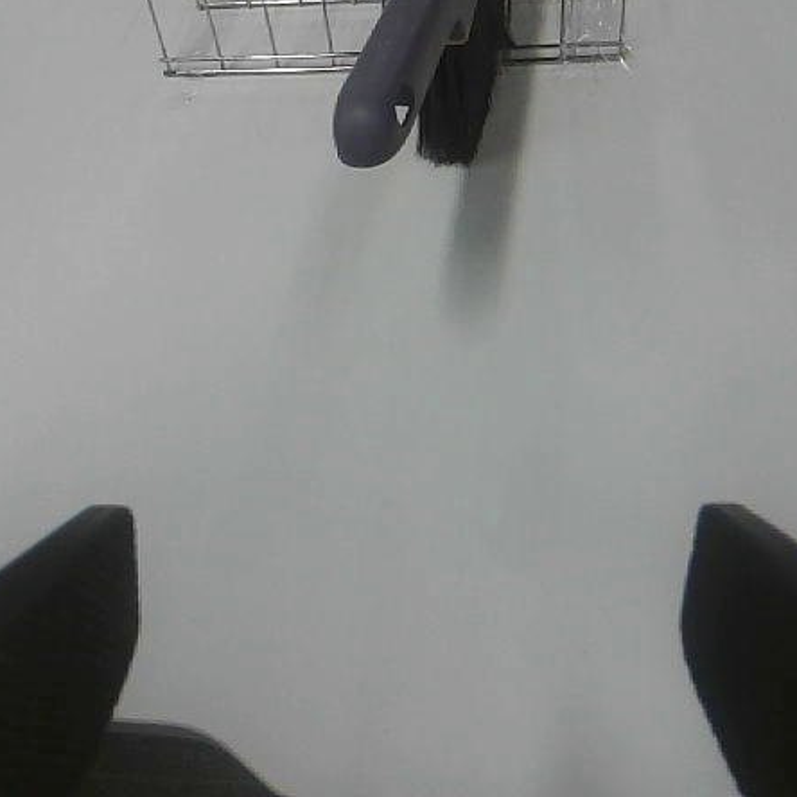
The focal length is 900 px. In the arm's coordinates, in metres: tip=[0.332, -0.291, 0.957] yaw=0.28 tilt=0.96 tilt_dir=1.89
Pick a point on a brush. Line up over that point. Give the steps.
Brush: at (411, 45)
Where the gripper would land: below the image
Offset right in the image ≈ -0.002 m
Offset up in the image ≈ 0.251 m
Image right, in the arm's axes = (cos(yaw), sin(yaw)) = (cos(0.28), sin(0.28)) = (0.961, 0.276)
Image up, in the arm's axes = (-sin(yaw), cos(yaw)) = (-0.276, 0.961)
Move = offset right × image right + offset up × image up = -0.002 × (0.961, 0.276) + 0.251 × (-0.276, 0.961) = (-0.071, 0.241) m
Target = tip + move = (0.332, -0.291) + (-0.071, 0.241) = (0.261, -0.050) m
Distance to move = √((-0.071)² + 0.241²) = 0.251 m
Lined up before the move (within 0.02 m)? 0.251 ≥ 0.02, so no
